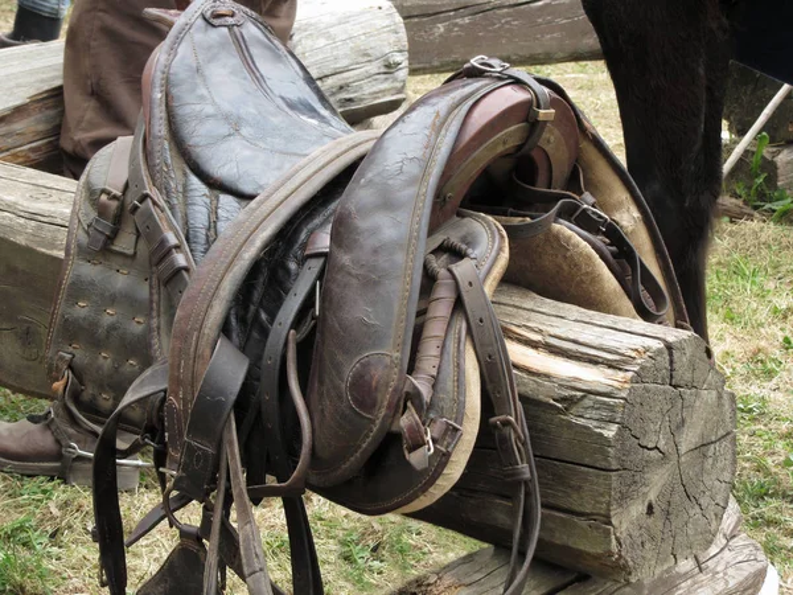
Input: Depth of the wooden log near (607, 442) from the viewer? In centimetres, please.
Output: The z-distance from the camera to the wooden log near (607, 442) is 152.2 cm.
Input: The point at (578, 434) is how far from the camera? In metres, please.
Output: From the viewpoint of this photo, the point at (578, 434) is 1.543 m away.
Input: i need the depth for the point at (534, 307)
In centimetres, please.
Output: The z-distance from the camera to the point at (534, 307) is 164.5 cm.
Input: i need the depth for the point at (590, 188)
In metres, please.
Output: The point at (590, 188) sits 1.791 m from the camera.
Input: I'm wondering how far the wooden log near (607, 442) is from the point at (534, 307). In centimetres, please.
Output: The 3D distance between the point at (534, 307) and the wooden log near (607, 442) comes to 19.0 cm.
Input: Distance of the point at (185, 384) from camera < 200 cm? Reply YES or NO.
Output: YES
